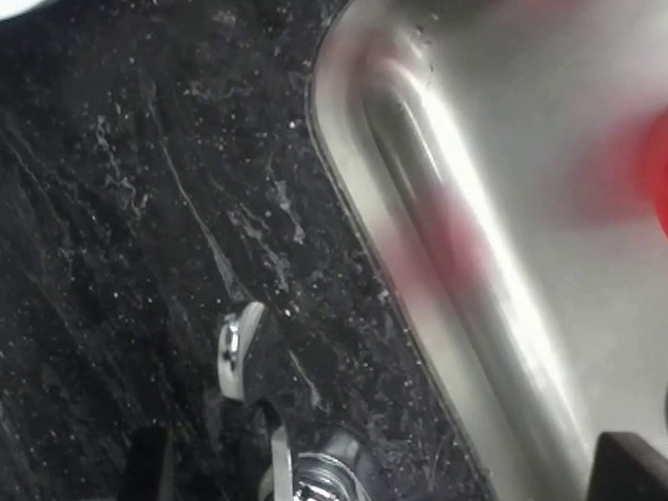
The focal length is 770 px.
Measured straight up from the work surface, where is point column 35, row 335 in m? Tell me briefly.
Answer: It's 0.038 meters up.
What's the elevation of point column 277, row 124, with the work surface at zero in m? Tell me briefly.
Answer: Its height is 0.000 meters.
